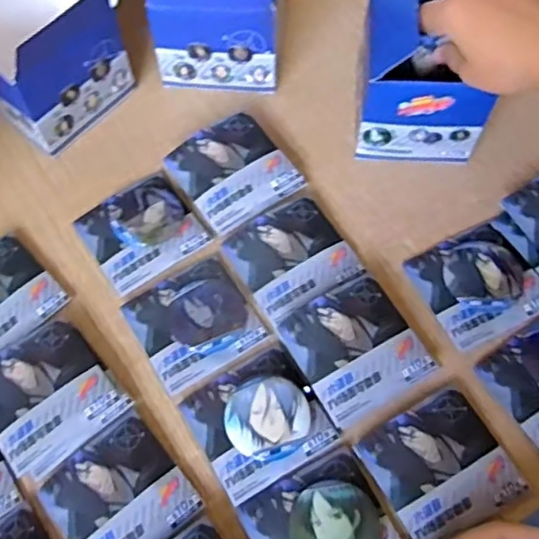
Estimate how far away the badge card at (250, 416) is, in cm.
42.0
